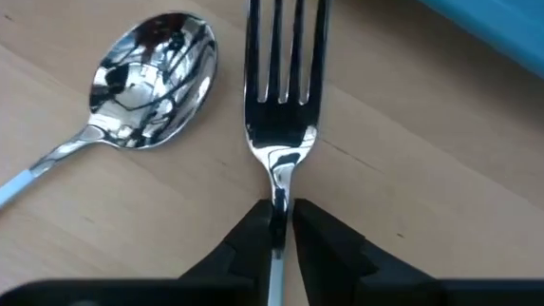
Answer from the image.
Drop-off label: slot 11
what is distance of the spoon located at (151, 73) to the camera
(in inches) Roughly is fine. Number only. 4
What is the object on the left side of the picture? A metal spoon
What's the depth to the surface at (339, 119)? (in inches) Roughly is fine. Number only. 4
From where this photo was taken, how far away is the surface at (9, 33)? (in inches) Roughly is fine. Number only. 4
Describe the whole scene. A shiny metal spoon and fork with pale handles lie on a light wooden surface. Black gripper fingers reach in from the bottom, on either side of the fork's handle. Part of a blue object shows in the top right corner.
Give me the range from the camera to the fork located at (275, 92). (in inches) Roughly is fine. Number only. 4
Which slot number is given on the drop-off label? The drop-off label gives slot 11.
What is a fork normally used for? Picking up and eating food
